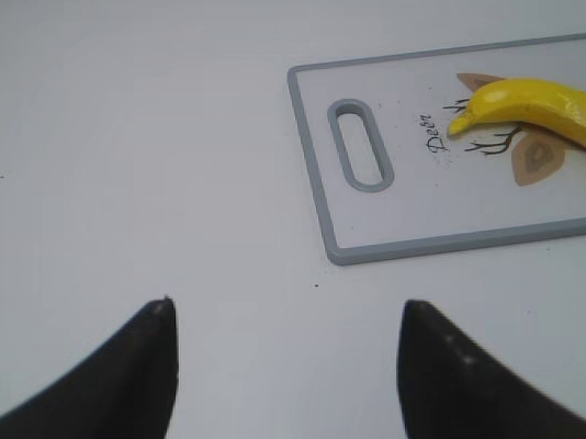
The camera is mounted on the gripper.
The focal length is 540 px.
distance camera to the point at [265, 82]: 51.4 cm.
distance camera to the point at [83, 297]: 37.8 cm.
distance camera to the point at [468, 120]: 45.2 cm.
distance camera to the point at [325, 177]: 43.5 cm.
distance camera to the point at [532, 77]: 50.3 cm.
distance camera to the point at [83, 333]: 36.3 cm.
